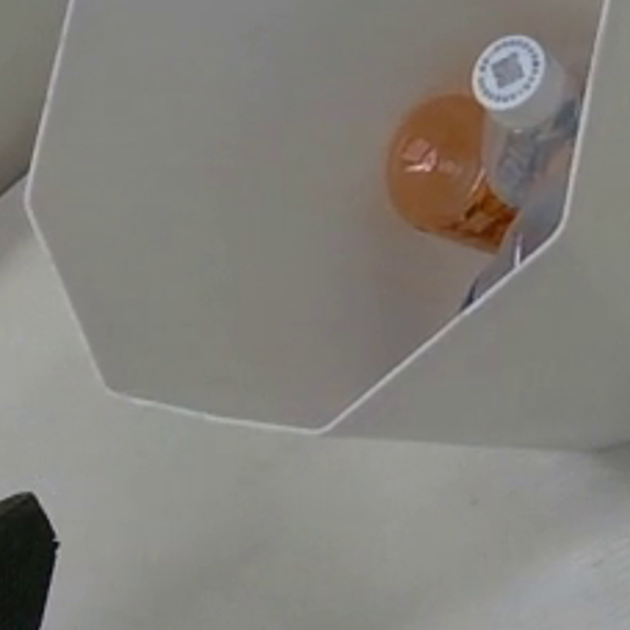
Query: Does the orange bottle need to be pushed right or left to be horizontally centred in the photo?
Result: left
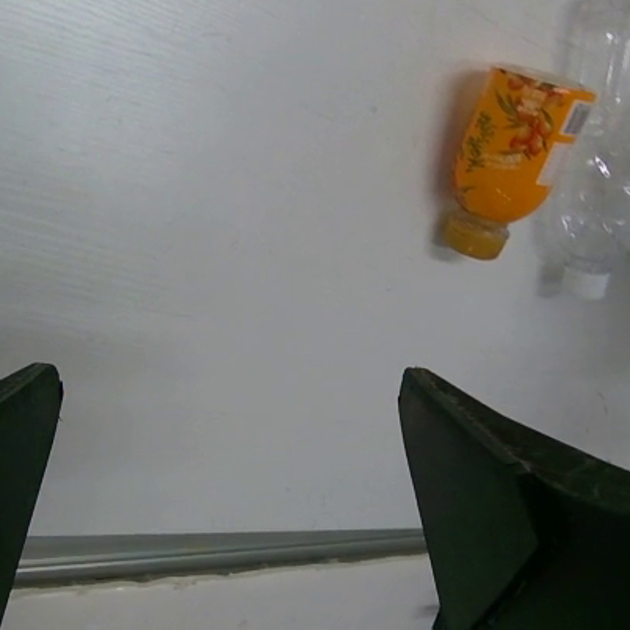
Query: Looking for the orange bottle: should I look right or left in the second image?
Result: right
